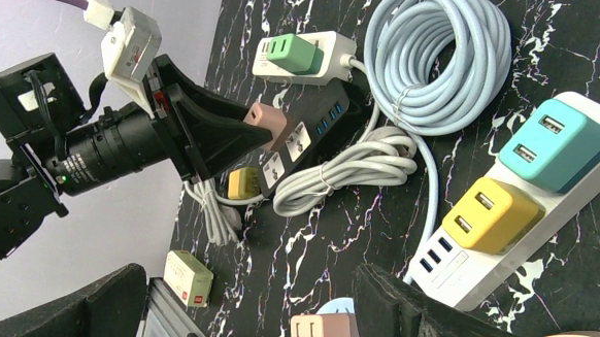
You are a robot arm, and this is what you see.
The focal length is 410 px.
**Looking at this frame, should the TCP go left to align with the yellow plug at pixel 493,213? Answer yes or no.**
no

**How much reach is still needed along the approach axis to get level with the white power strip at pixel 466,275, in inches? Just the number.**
2.6

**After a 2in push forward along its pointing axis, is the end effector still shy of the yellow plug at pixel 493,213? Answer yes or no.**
yes

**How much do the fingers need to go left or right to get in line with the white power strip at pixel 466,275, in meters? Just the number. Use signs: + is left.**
-0.144

